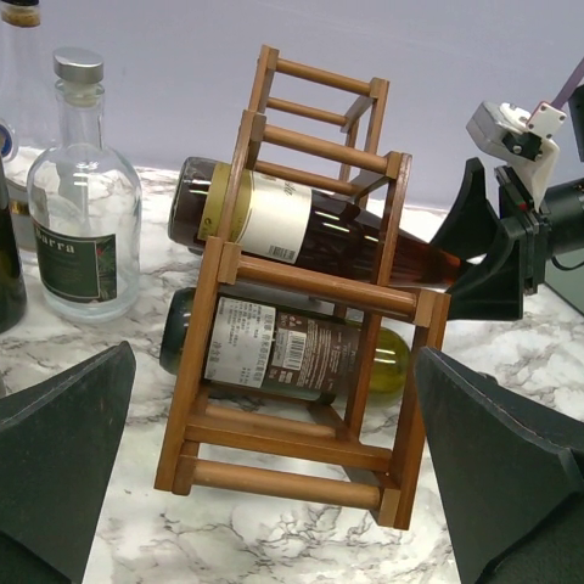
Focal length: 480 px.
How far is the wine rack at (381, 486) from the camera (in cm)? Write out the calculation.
Real size ≈ 12.9 cm
Opposite edges: (200, 266), (446, 315)
Apparent size = √((446 − 200)² + (315 − 266)²) = 251 px
Distance from the camera = focal length × real size / apparent size = 480 × 12.9 / 251 = 24.7 cm
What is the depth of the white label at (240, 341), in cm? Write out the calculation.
Real size ≈ 6.5 cm
Opposite edges: (232, 383), (248, 302)
Apparent size = √((248 − 232)² + (383 − 302)²) = 83 px
Distance from the camera = focal length × real size / apparent size = 480 × 6.5 / 83 = 37.6 cm
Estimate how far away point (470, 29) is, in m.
0.63
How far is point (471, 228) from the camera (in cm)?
42.7
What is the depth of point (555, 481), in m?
0.07
